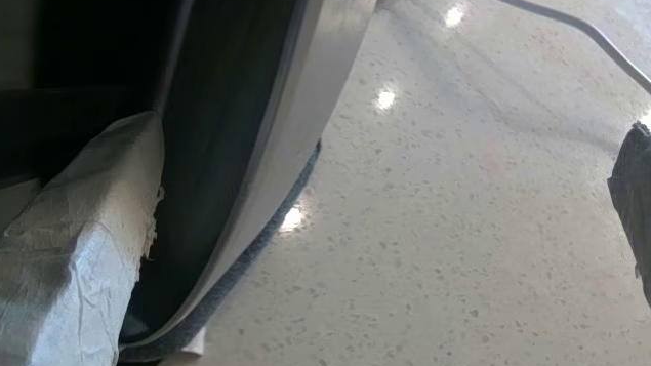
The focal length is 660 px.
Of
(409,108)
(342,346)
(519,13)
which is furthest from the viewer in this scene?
(519,13)

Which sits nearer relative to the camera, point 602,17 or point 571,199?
point 571,199

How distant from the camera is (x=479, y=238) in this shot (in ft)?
1.262

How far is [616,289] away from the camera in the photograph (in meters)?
0.399

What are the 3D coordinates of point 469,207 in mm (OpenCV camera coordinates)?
(86, 15, 397)

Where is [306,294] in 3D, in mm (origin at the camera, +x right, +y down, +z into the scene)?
(-10, 54, 318)

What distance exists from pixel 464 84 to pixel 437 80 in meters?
0.021

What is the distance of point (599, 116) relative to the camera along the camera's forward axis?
1.615 ft

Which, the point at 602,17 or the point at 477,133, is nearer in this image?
the point at 477,133

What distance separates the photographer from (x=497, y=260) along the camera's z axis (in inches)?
14.90

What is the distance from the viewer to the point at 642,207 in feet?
0.389

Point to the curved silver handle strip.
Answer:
[341,9]

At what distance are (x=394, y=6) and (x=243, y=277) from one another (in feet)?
0.881

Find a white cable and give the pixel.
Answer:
(590, 29)

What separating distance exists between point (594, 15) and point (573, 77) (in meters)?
0.101

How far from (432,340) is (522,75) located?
0.248 m

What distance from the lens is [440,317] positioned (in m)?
0.340

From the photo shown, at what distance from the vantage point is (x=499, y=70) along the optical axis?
19.20 inches

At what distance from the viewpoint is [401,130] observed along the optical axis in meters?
0.416
